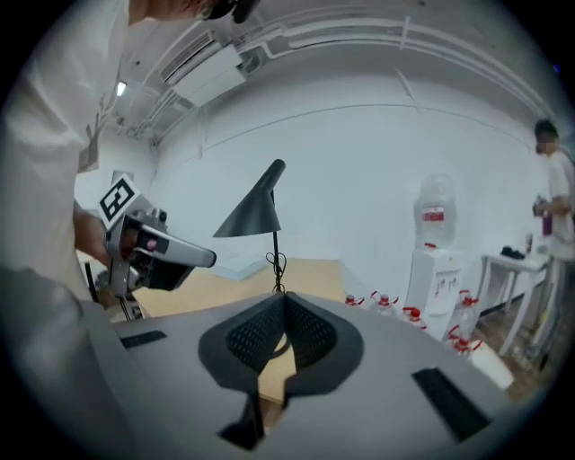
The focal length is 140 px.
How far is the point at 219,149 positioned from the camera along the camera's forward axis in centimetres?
141.4

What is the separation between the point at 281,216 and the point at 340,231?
20.20 inches

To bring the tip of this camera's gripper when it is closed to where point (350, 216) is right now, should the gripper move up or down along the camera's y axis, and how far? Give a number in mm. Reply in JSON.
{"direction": "up", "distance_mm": 128}

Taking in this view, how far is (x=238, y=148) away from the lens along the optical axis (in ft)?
4.356

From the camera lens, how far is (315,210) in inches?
43.47

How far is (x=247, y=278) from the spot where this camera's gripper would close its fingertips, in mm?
690

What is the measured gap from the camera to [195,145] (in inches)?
61.56

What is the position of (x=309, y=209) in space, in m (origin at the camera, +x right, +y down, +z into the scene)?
(0.182, -0.139, 1.120)

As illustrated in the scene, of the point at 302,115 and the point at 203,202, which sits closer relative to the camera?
the point at 302,115

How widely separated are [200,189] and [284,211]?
3.815 ft

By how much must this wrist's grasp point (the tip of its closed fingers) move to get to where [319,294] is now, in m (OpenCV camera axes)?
(0.144, 0.241, 0.435)

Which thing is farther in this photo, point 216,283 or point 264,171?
point 264,171

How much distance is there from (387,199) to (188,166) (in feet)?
7.928

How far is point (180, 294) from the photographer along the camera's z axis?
0.481 metres

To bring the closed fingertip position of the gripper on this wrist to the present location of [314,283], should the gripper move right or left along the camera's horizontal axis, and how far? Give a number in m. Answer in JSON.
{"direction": "right", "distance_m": 0.146}

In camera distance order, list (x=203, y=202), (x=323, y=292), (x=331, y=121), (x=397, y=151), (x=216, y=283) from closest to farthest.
(x=323, y=292), (x=216, y=283), (x=397, y=151), (x=331, y=121), (x=203, y=202)

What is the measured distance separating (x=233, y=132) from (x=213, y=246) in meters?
1.375

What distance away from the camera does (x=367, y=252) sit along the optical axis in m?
0.982

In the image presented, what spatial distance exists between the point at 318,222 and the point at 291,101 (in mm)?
1320

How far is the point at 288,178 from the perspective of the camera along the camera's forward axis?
116.8cm

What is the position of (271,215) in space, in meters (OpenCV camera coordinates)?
(-0.035, -0.024, 0.290)

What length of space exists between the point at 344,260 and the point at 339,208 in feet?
1.402

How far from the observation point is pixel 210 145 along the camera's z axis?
58.01 inches

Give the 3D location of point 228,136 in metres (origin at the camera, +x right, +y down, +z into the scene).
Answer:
(-0.712, -1.090, 1.381)

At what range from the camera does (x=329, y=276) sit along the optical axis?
0.728 meters

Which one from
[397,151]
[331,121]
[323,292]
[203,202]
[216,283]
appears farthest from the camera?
[203,202]
